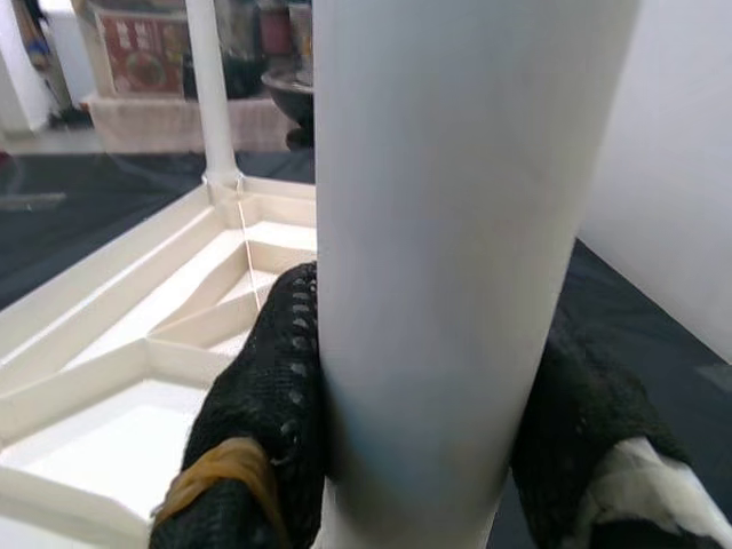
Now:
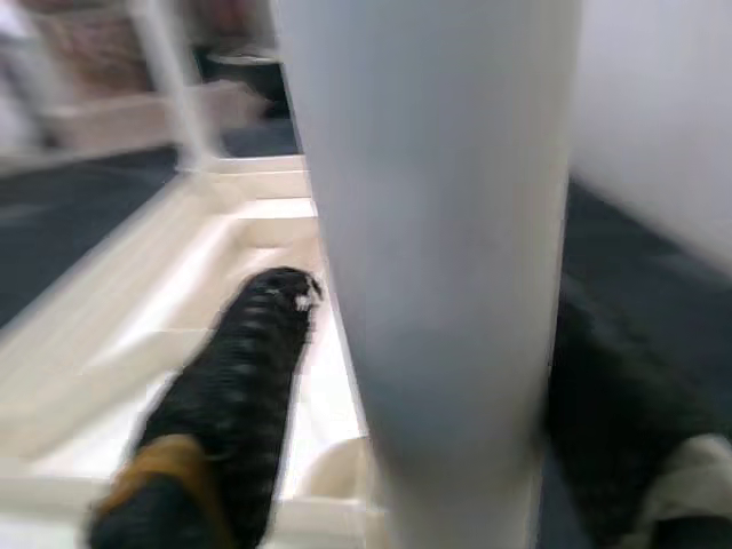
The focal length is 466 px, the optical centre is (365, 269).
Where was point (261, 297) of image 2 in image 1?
on the gripper
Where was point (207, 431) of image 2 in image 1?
on the gripper
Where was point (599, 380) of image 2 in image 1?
on the gripper
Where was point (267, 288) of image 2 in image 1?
on the gripper
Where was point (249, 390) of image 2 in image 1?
on the gripper
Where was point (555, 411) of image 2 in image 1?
on the gripper
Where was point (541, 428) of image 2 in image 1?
on the gripper
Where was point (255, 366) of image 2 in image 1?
on the gripper
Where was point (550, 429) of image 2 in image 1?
on the gripper
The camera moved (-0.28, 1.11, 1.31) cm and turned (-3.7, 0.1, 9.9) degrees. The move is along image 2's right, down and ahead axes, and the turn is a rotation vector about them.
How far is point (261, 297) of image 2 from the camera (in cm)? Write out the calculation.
Same point in image 1: it moves with the camera, so can't triangulate
Depth by eye ≈ 8.2 cm
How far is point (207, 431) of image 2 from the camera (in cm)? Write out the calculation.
Same point in image 1: it moves with the camera, so can't triangulate
Depth by eye ≈ 6.0 cm
